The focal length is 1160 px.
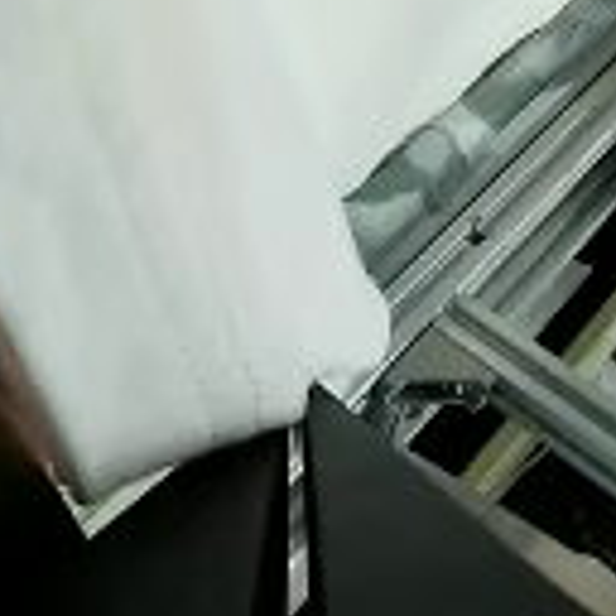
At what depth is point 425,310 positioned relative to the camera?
40.5cm

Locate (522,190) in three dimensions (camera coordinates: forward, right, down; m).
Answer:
(0.441, 0.082, -0.045)

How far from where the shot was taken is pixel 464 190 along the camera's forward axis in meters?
0.421

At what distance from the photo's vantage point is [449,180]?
16.14 inches

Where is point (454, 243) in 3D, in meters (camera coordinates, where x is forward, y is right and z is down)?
(0.416, 0.053, -0.023)

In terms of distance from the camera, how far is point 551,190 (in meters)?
0.447

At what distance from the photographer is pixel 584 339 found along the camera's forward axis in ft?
2.920

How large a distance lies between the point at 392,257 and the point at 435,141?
0.163 ft

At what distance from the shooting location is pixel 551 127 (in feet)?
1.492

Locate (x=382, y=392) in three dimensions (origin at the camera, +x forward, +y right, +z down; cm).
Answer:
(40.4, 2.6, 2.9)

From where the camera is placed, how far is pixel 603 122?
0.469m

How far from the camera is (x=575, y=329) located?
2.980 ft

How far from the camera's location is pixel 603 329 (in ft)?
2.935
